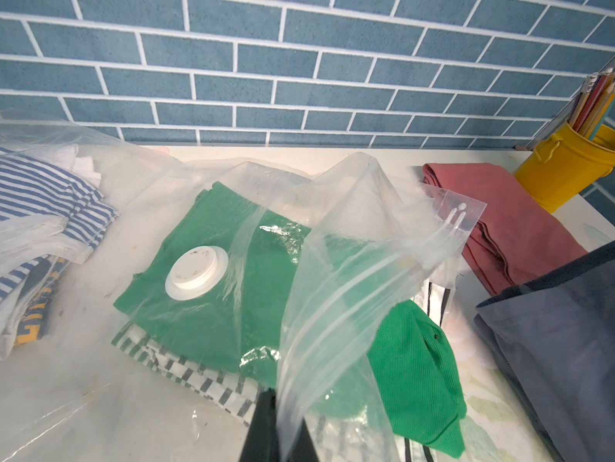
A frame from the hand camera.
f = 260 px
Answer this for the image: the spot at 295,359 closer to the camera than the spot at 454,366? yes
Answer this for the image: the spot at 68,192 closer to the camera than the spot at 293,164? yes
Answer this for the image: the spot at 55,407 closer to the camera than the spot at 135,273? yes
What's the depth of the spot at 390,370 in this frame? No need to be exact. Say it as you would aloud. two hundred twenty-four millimetres
